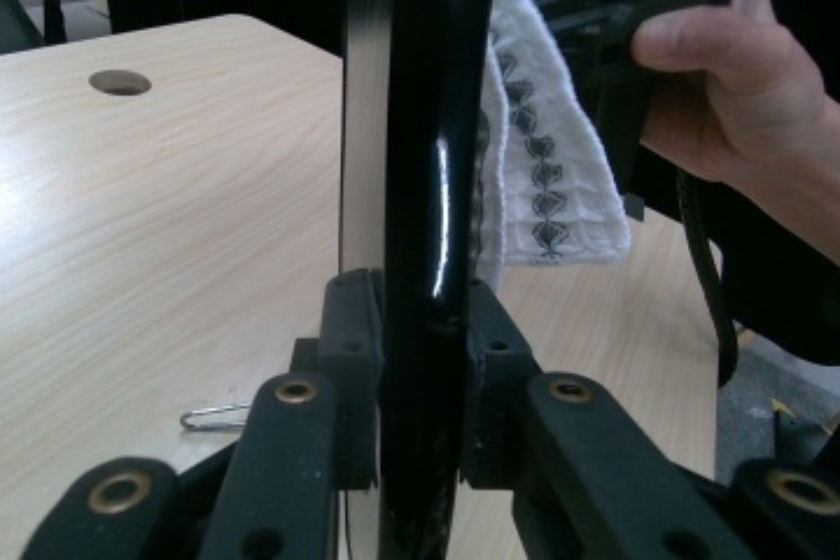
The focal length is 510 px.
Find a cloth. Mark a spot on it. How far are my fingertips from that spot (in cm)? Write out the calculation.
Where the fingertips would meet: at (395, 314), depth: about 11.4 cm
Cloth: at (549, 215), depth: about 17.7 cm
Forward = object depth - fingertip depth = 17.7 - 11.4 = 6.3 cm
Right of the fingertips: about 5.9 cm
Down from the fingertips: about -3.0 cm
Distance = sqrt(forward^2 + right^2 + down^2) = sqrt(6.3^2 + 5.9^2 + (-3.0)^2) = 9.1 cm
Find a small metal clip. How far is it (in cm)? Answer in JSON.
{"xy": [213, 425], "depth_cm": 23.3}
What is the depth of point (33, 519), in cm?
19.0
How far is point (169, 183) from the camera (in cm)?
35.5
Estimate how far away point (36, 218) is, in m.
0.301
